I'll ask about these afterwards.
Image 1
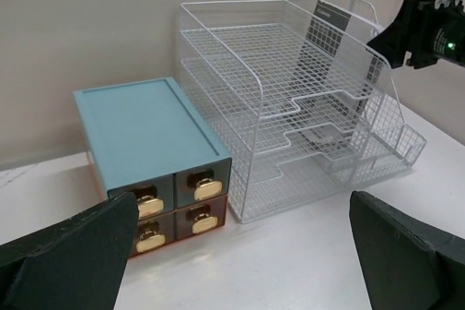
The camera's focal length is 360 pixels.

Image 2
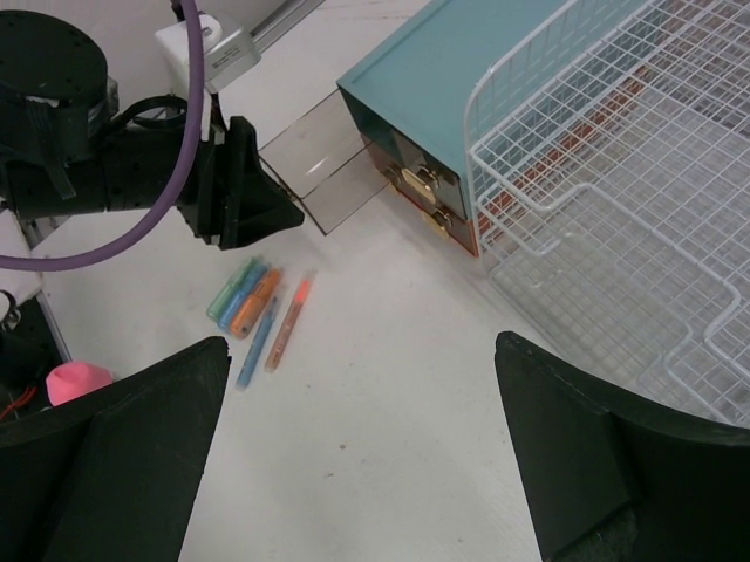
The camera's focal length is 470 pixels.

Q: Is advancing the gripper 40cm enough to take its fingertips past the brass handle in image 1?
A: yep
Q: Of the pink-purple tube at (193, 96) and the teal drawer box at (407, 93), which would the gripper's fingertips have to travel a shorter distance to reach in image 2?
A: pink-purple tube
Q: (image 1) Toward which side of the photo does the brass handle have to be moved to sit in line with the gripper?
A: right
